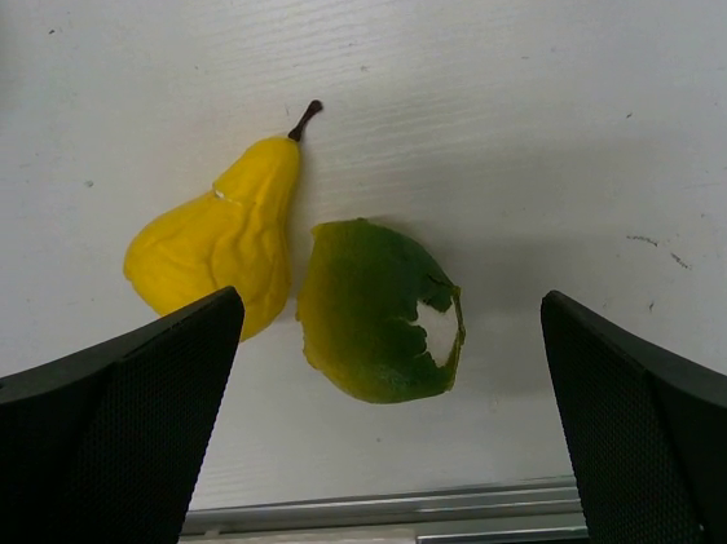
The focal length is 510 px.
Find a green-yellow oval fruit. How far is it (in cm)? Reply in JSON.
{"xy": [378, 305], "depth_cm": 18.7}
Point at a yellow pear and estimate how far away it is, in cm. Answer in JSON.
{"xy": [223, 239], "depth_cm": 19.0}
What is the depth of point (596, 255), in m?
0.238
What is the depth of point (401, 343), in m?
0.186
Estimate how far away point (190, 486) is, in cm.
11.8
